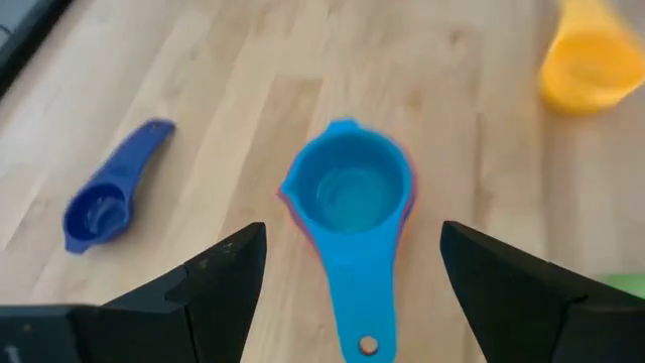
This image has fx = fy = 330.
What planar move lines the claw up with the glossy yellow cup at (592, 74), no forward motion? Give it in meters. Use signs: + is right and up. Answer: (+0.206, +0.050)
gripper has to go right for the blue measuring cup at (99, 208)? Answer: No.
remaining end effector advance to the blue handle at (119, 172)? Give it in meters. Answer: 0.162
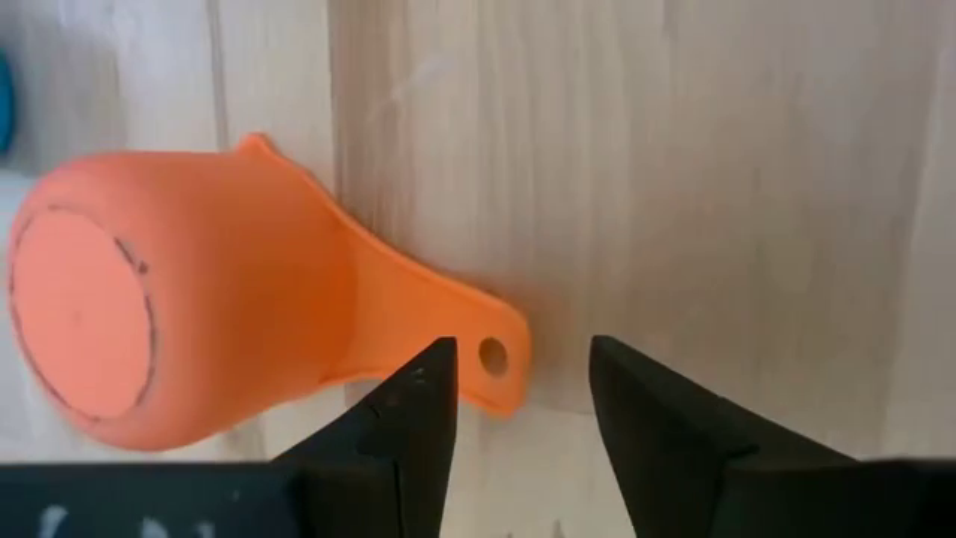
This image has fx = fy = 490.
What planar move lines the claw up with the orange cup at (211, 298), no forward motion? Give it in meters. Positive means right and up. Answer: (-0.074, +0.011)
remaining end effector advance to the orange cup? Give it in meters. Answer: 0.007
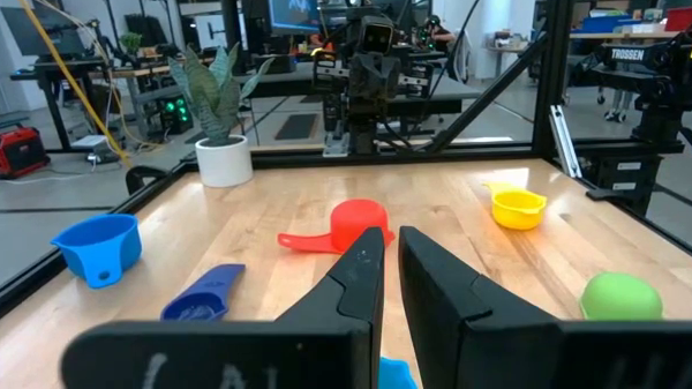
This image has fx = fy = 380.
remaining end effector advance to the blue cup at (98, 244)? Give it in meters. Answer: 0.262
